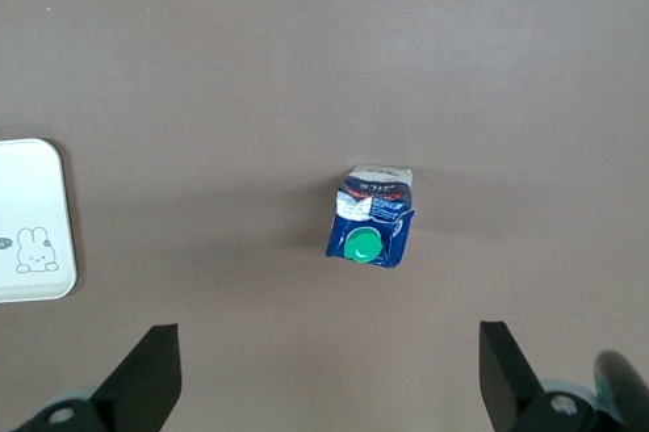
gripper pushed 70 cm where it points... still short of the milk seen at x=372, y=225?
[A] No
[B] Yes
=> A
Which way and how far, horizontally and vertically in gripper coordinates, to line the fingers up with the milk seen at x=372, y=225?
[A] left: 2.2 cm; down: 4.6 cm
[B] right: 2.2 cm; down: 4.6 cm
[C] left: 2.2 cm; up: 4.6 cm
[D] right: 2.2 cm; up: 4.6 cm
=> B
